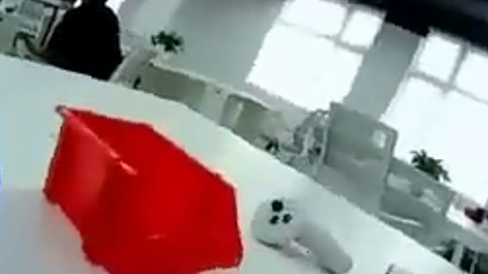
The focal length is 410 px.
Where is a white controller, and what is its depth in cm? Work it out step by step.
Location: (280, 226)
Endpoints: (255, 212), (344, 251)
Size in pixels = sqrt((344 - 255)^2 + (251 - 212)^2) = 97 px
Real size ≈ 11.5 cm
Distance from the camera = focal length * real size / size in pixels = 410 * 11.5 / 97 = 48.6 cm
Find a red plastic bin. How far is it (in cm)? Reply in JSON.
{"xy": [175, 197], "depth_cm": 35.5}
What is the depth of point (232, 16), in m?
5.22
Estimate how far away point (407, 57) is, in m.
4.58
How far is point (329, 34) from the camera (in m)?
4.96
